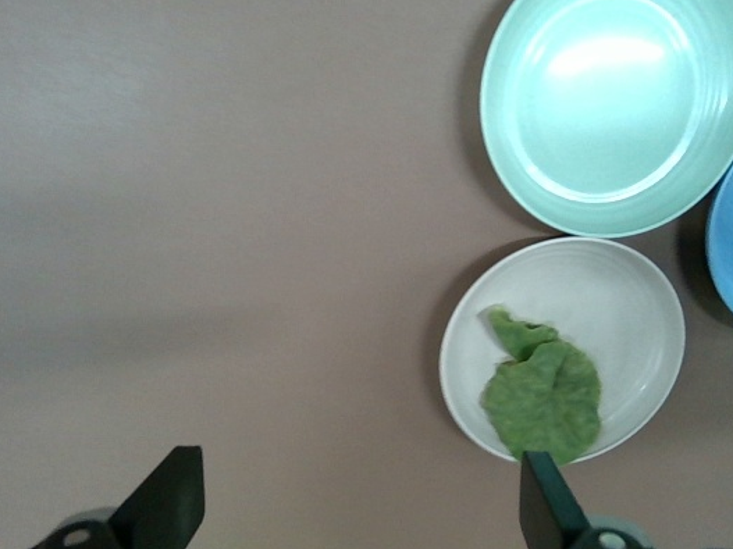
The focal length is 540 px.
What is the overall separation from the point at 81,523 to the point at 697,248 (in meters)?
0.454

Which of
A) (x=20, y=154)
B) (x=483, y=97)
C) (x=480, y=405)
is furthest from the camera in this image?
(x=480, y=405)

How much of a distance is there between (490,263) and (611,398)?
0.163 metres

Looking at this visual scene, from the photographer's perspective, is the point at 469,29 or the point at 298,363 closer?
the point at 469,29

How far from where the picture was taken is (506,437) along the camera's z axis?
44.0 centimetres

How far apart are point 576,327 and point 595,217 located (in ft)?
0.311

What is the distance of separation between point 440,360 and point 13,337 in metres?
0.330

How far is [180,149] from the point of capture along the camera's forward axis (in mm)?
385

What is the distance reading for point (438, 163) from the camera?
0.394 meters

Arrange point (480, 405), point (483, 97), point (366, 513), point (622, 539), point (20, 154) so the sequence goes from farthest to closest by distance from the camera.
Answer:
point (366, 513) > point (480, 405) > point (20, 154) > point (483, 97) > point (622, 539)

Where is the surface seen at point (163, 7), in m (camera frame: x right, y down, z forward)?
(-0.133, -0.175, 0.358)

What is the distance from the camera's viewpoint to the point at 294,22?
0.363 meters

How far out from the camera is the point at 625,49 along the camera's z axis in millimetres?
366

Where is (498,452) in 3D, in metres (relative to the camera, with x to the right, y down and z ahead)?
(0.109, 0.147, 0.438)

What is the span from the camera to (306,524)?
0.483 meters

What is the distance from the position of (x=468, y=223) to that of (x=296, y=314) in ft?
0.493

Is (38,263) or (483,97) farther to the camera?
(38,263)

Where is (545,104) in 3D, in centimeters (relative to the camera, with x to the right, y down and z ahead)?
(12.8, -12.1, 37.6)

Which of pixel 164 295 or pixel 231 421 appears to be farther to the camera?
pixel 231 421

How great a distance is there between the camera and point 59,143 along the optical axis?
1.249 feet

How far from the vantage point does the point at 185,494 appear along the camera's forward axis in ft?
0.470

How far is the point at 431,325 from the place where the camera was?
0.432 metres

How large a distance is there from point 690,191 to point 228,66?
1.121 feet
